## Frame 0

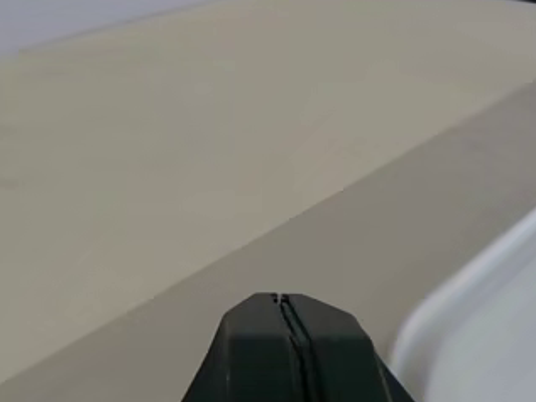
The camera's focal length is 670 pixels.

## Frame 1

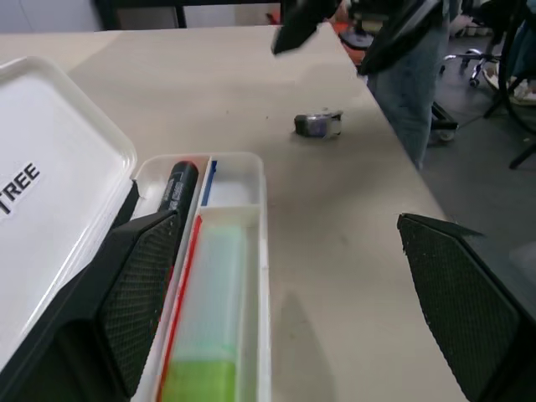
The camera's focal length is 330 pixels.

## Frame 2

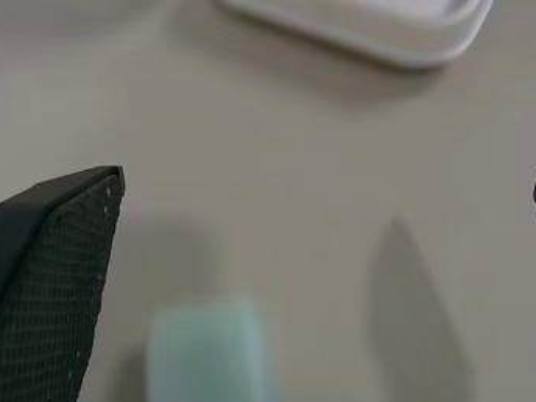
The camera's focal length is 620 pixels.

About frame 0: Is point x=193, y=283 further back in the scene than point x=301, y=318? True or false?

True

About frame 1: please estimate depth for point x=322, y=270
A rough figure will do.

About 7 inches

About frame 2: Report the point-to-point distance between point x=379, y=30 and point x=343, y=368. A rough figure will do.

About 4 inches

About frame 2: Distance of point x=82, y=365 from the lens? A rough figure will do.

About 3 inches

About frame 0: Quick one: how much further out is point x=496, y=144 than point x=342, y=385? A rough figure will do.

About 12 inches

